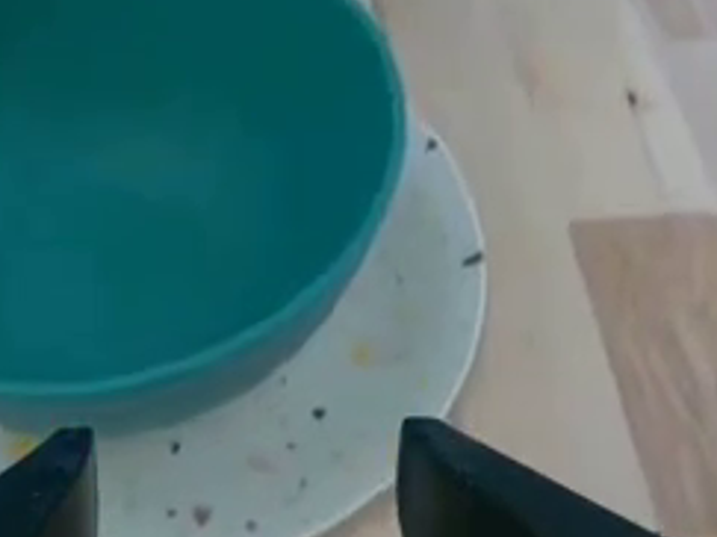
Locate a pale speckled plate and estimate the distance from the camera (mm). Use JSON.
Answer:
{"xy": [352, 423], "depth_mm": 254}

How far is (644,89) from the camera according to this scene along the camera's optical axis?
0.343 m

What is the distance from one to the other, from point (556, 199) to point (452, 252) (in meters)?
0.045

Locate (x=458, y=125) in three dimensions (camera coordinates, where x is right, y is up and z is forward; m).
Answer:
(0.031, 0.046, 0.327)

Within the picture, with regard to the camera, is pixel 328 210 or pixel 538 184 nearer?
pixel 328 210

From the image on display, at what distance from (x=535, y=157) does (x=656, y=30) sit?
7.7 centimetres

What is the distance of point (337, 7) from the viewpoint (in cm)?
24.7

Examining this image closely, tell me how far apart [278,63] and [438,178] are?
0.065 m

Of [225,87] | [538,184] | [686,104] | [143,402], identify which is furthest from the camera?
[686,104]

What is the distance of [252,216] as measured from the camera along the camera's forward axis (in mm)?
276

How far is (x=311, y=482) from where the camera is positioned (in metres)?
0.242

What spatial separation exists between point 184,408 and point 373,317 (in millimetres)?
87

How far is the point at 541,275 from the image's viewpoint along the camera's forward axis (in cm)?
29.3

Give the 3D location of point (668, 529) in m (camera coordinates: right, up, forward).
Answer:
(0.073, -0.064, 0.251)

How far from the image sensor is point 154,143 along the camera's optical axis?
286mm

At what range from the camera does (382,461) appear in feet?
0.806

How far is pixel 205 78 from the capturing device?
0.914 feet

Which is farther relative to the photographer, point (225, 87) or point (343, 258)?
point (225, 87)
